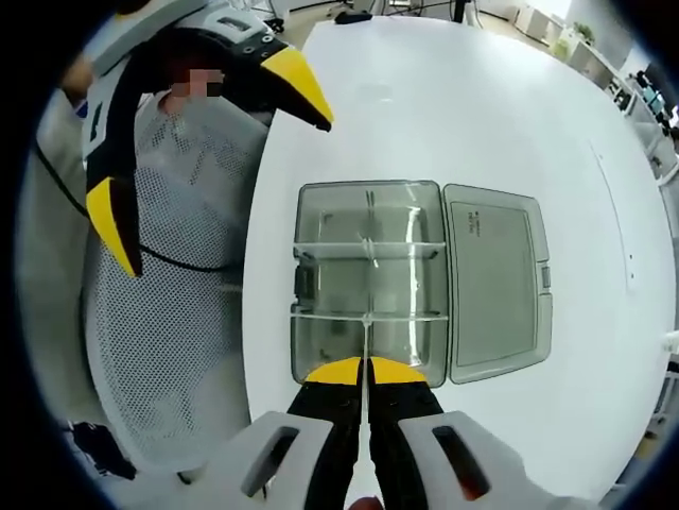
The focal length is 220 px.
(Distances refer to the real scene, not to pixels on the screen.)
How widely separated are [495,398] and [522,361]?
0.054 metres

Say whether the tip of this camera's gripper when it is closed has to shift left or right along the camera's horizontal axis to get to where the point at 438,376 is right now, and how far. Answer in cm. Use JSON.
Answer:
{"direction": "right", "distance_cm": 5.0}

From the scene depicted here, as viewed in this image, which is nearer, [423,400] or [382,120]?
[423,400]

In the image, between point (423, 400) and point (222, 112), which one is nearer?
point (423, 400)

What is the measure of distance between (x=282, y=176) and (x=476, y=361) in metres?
0.274

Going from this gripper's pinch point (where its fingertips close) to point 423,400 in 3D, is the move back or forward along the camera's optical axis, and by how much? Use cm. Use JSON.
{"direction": "back", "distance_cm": 6.1}

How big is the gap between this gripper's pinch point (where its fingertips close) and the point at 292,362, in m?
0.067

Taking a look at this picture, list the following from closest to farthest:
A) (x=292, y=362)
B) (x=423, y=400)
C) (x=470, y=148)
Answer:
(x=423, y=400), (x=292, y=362), (x=470, y=148)

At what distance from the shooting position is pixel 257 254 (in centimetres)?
22.3

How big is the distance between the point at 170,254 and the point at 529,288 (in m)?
0.361

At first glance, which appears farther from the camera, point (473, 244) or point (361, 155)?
point (361, 155)

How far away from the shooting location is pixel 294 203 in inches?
9.05

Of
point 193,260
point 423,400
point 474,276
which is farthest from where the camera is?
point 193,260

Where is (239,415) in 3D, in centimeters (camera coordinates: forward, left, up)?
(19.6, 14.4, -19.2)

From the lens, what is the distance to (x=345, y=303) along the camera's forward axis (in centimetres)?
20.3

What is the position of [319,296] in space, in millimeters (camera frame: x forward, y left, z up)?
(206, 34, -35)

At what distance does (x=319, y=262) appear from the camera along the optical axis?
8.31 inches

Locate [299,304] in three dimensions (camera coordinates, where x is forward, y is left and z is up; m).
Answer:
(0.161, 0.042, -0.034)

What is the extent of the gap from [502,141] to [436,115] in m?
0.095

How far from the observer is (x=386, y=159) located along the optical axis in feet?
0.749

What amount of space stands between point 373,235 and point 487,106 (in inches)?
10.66

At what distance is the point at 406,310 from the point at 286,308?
114 mm

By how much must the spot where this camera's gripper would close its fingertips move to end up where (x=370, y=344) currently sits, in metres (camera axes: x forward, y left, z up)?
(0.064, -0.001, -0.022)

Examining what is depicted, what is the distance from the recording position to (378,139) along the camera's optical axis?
0.235 meters

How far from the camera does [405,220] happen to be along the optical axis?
211mm

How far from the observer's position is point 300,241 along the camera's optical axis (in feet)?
0.582

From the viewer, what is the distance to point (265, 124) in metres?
0.273
